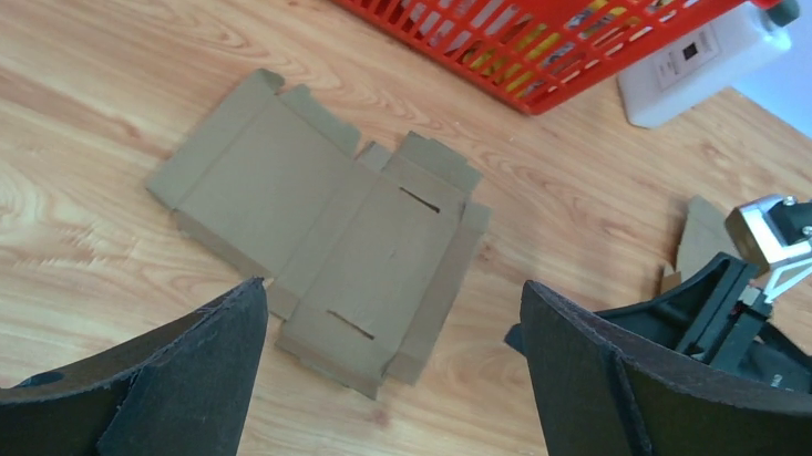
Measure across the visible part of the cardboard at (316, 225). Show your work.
Actual size ~ 24.3 cm
Endpoints: (175, 155), (456, 295)
Size in the image = sqrt((456 - 175)**2 + (295 - 155)**2) = 314 px
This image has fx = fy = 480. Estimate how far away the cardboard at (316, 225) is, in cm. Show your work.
Distance = focal length * actual size / size in the image = 480 * 24.3 / 314 = 37.1 cm
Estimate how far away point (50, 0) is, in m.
0.343
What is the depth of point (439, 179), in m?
0.432
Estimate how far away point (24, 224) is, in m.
0.293
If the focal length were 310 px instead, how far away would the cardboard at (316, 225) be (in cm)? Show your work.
Distance = focal length * actual size / size in the image = 310 * 24.3 / 314 = 24.0 cm
